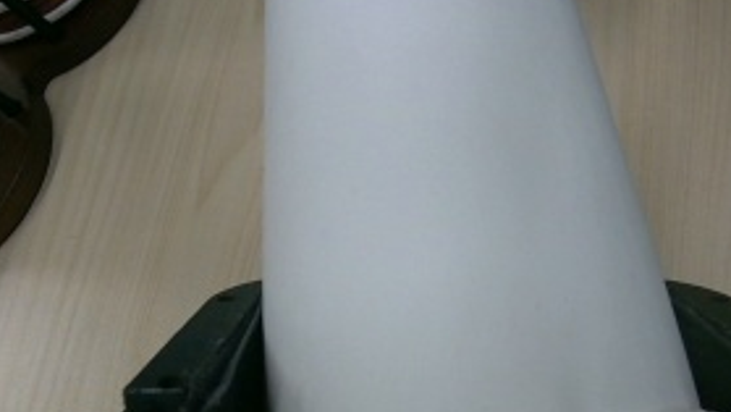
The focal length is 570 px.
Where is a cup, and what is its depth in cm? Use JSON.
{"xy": [454, 224], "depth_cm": 7.1}
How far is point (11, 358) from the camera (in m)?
0.216
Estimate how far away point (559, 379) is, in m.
0.067
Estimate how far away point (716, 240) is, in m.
0.170
